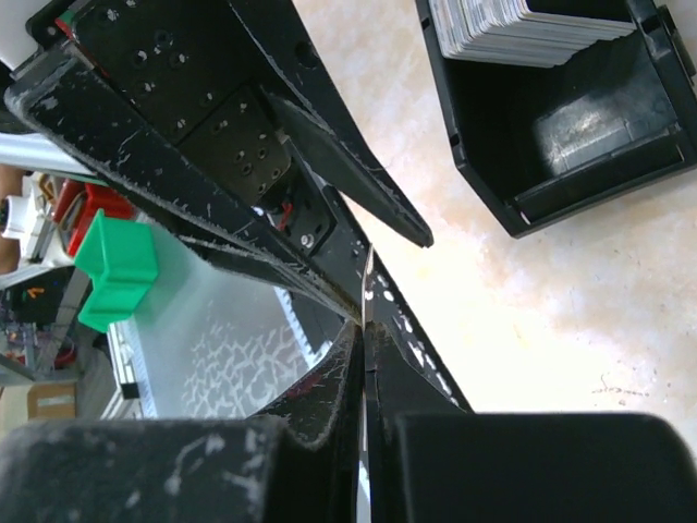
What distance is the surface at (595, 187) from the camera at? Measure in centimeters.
26.0 centimeters.

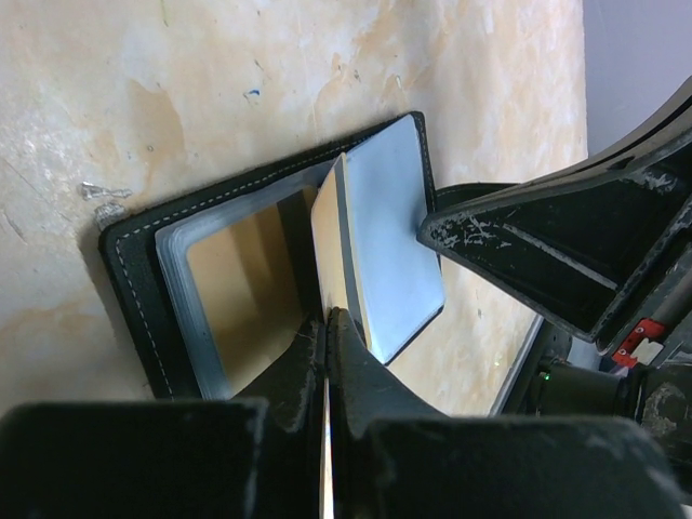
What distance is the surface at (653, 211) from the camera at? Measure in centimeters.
16.9 centimeters.

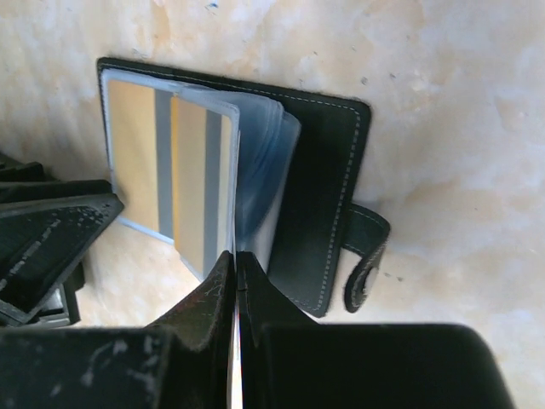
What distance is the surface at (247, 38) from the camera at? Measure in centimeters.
15.8 centimeters.

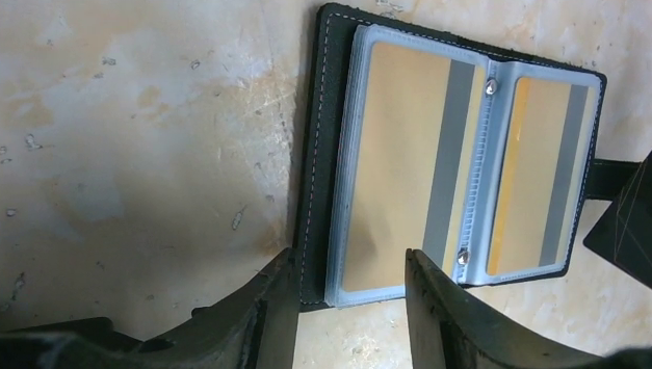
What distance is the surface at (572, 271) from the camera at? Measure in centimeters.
23.9 centimeters.

